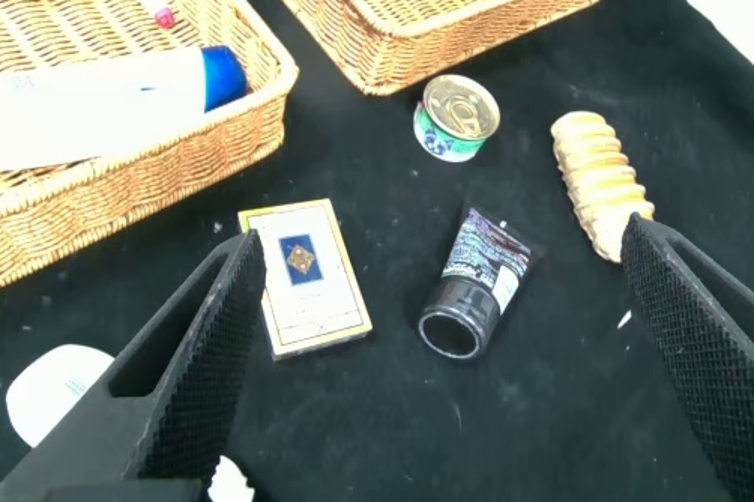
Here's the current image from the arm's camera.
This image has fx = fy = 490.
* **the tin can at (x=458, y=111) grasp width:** 0.060m
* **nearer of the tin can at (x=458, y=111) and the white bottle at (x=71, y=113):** the white bottle
